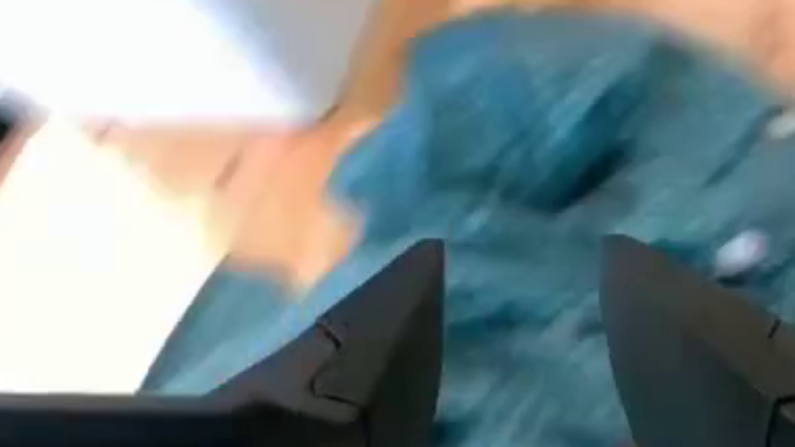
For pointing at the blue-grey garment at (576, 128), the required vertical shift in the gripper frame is down.
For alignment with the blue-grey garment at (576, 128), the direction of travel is right.
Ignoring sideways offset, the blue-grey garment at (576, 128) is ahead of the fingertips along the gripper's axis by 16 cm.
